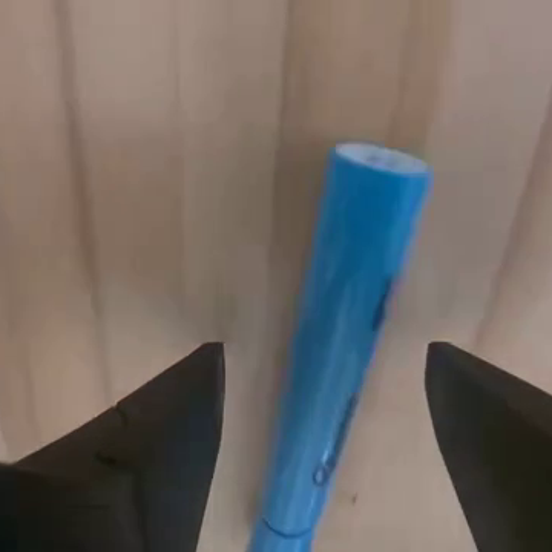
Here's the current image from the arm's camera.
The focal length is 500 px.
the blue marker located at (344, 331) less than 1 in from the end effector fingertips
Yes
